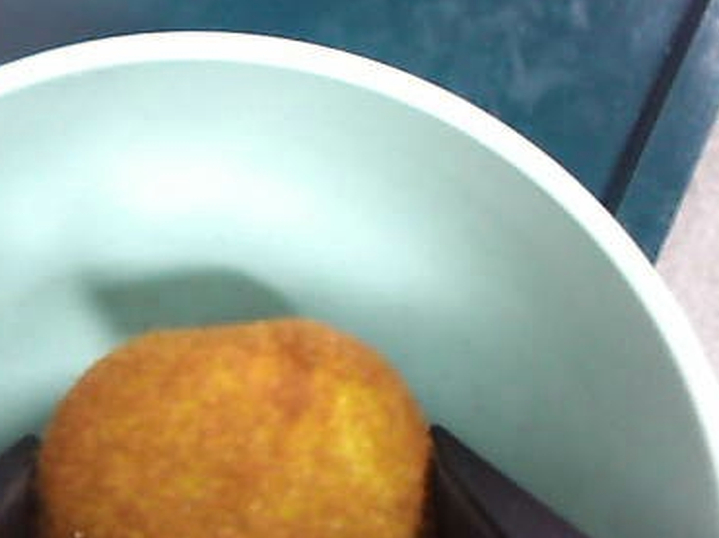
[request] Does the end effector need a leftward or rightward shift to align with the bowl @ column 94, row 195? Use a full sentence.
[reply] Compared with the jaws, the bowl is off to the left.
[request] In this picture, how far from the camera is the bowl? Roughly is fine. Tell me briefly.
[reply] The depth of the bowl is 14 centimetres.
